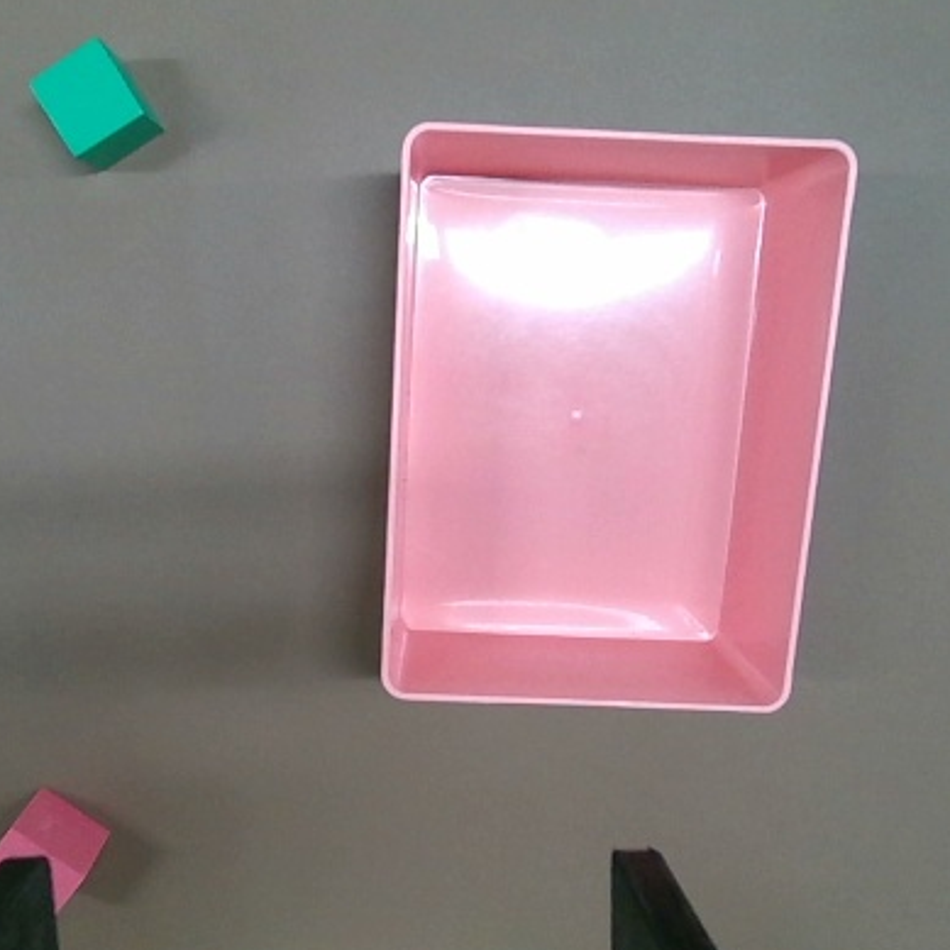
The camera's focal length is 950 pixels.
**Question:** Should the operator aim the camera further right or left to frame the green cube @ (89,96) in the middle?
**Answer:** left

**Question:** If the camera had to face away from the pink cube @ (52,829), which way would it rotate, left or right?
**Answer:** right

